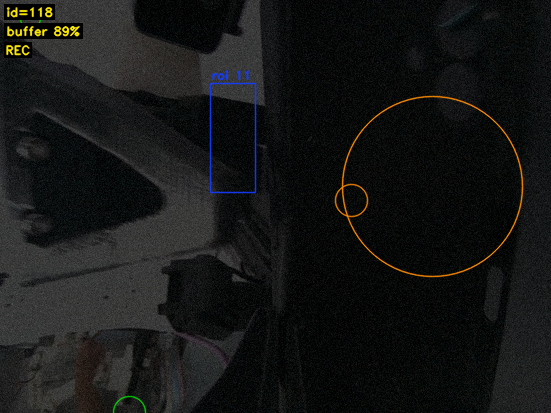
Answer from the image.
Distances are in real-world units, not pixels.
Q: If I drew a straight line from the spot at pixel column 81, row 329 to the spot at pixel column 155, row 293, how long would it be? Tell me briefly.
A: ~8.3 cm
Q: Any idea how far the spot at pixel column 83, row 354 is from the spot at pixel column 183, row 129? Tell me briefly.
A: About 121.2 cm apart.
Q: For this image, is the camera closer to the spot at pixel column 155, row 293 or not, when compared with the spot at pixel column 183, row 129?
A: no
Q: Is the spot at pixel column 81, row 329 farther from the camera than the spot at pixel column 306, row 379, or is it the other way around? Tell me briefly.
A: The spot at pixel column 81, row 329 is farther.
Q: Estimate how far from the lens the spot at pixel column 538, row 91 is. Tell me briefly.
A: About 22.7 cm.
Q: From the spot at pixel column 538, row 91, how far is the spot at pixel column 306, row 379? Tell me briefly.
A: That's roughly 26.7 cm.
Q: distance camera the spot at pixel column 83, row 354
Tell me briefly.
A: About 108.7 cm from the camera.
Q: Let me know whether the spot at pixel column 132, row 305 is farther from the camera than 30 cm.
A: yes
